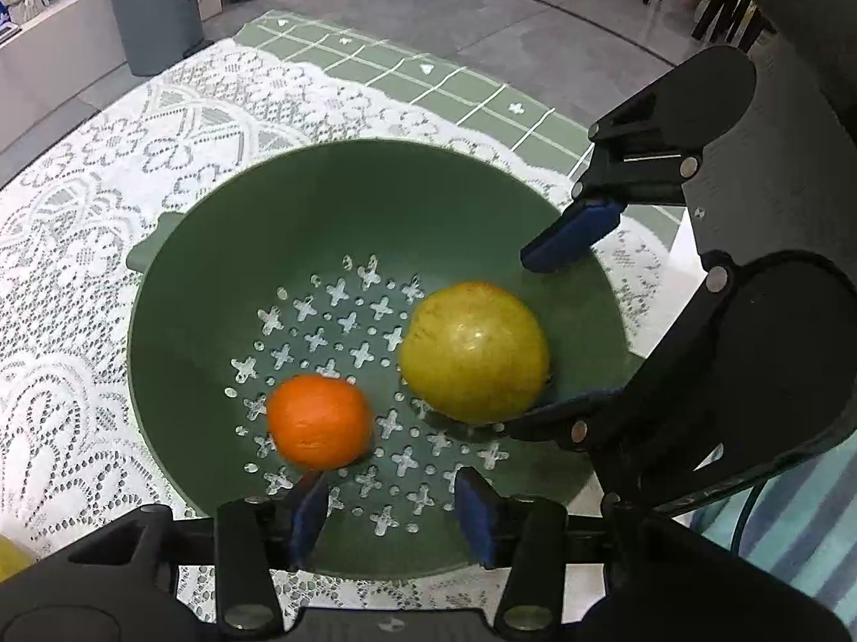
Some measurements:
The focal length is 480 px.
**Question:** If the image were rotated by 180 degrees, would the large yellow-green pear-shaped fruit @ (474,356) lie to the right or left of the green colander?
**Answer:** Left.

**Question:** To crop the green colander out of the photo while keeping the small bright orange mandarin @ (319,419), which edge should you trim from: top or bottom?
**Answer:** Top.

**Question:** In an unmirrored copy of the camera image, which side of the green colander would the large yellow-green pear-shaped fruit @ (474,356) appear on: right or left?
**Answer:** Right.

